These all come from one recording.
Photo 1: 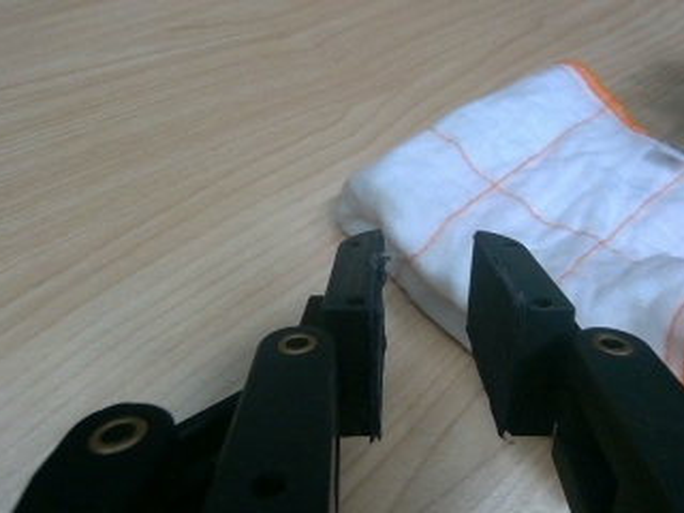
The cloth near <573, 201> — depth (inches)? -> 6.5
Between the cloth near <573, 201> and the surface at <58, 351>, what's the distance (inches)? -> 6.9
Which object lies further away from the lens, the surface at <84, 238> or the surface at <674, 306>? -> surface at <84, 238>
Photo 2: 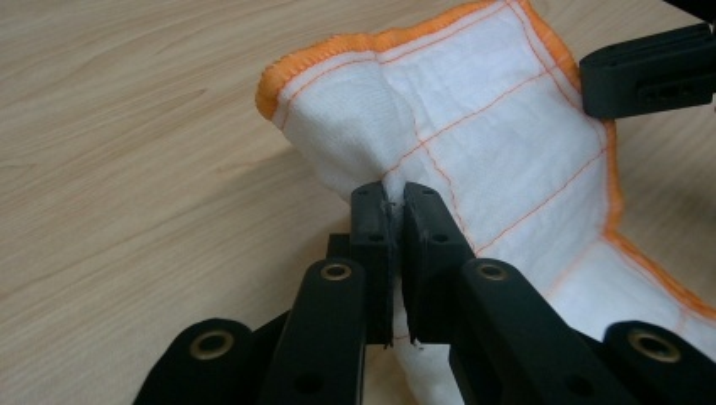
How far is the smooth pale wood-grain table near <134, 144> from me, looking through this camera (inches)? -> 7.6
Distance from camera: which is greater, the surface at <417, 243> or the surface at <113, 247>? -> surface at <113, 247>
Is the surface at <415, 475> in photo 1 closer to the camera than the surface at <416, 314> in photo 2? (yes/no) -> no
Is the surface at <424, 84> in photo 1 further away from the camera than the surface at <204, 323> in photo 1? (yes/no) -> yes
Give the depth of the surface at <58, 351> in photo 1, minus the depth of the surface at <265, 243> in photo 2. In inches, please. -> -1.1
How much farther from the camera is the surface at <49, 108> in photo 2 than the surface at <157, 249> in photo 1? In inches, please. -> 1.5
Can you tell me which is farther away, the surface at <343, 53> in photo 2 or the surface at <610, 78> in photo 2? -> surface at <610, 78> in photo 2
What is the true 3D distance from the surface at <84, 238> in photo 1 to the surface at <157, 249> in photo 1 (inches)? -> 1.0
